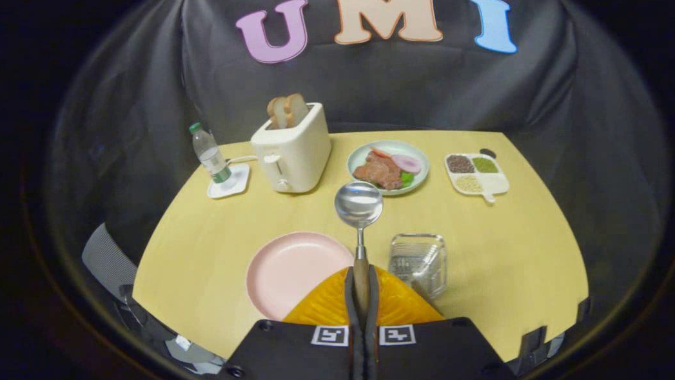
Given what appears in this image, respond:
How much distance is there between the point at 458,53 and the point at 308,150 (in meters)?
0.599

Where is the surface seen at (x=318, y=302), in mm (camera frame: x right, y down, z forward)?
(-12, 66, 94)

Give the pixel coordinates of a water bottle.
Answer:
(209, 155)

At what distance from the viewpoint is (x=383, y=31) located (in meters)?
0.463

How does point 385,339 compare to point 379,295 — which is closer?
point 385,339

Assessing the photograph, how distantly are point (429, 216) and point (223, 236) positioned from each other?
1.521ft

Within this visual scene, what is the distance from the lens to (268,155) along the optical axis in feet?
1.369

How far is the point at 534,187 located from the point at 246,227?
0.739 meters

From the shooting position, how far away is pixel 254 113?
76.8 cm

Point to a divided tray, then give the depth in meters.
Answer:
[476, 174], 0.431 meters

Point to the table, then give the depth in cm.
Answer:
(527, 248), 27.6 cm

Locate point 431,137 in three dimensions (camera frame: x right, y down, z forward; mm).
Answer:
(298, -193, 609)

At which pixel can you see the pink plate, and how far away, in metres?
(291, 271), 0.349 metres

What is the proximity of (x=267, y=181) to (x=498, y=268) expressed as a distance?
0.591 m

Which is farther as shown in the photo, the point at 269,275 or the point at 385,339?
the point at 269,275

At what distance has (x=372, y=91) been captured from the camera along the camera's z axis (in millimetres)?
644

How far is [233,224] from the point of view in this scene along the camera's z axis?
462 millimetres

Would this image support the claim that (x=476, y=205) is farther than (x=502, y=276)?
Yes

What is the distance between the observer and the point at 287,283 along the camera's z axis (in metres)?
0.332

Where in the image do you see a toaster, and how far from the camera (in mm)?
(291,148), 406 mm

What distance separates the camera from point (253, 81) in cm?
66.4

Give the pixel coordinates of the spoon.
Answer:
(359,216)

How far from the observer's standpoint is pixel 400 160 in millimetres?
500
